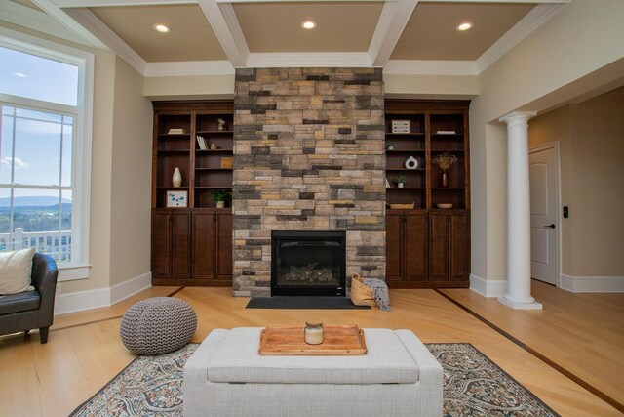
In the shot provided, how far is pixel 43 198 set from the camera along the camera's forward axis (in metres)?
3.26

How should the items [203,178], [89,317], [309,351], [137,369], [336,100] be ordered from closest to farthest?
1. [309,351]
2. [137,369]
3. [89,317]
4. [336,100]
5. [203,178]

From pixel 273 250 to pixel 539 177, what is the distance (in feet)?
14.6

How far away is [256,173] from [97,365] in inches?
101

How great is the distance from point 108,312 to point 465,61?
18.1 ft

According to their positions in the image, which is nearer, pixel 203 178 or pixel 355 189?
pixel 355 189

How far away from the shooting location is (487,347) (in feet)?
8.23

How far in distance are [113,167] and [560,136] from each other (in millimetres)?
6255

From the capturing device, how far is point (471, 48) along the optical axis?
3.83 m

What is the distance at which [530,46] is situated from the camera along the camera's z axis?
3.23 meters

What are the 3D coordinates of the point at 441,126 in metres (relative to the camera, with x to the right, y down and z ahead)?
(2.09, -1.33, 4.84)

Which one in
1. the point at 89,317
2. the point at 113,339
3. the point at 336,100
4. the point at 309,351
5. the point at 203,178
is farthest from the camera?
the point at 203,178

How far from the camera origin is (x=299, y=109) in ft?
13.1

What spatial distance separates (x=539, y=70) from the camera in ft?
10.2

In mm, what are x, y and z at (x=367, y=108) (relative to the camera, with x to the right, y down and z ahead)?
(739, -1334, 4000)

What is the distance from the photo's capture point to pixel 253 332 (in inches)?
71.9

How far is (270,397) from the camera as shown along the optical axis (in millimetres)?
1402

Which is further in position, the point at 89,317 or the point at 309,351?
the point at 89,317

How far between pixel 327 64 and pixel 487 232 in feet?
10.3

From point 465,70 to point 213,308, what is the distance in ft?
15.1

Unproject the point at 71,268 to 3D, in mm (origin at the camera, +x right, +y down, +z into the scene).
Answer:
(-2676, 662, 3320)

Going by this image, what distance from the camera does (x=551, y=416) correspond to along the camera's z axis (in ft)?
5.43

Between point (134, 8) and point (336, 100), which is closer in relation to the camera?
point (134, 8)
